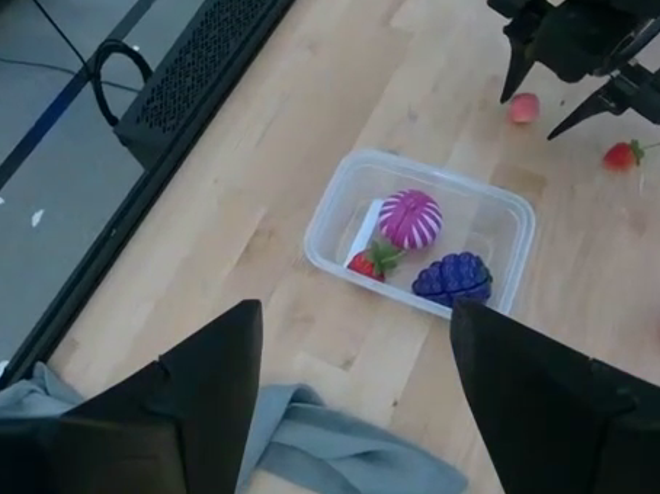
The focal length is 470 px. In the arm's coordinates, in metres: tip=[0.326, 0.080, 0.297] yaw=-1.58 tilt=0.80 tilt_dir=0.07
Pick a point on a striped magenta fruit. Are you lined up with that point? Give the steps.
Striped magenta fruit: pixel (409, 215)
Where the gripper would land, going straight down: (363, 425)
Offset right in the picture ≈ 0.046 m
Offset up in the picture ≈ 0.166 m
Picture right, in the arm's axes = (cos(yaw), sin(yaw)) = (cos(-1.58), sin(-1.58)) = (-0.009, -1.000)
Picture up, in the arm's axes = (-sin(yaw), cos(yaw)) = (1.000, -0.009)
Move = offset right × picture right + offset up × picture up = 0.046 × (-0.009, -1.000) + 0.166 × (1.000, -0.009) = (0.166, -0.047) m
New position = tip + move = (0.326, 0.080) + (0.166, -0.047) = (0.492, 0.033) m
Length of the move = √(0.166² + (-0.047)²) = 0.173 m
Lined up (within 0.02 m)? 0.173 ≥ 0.02, so no
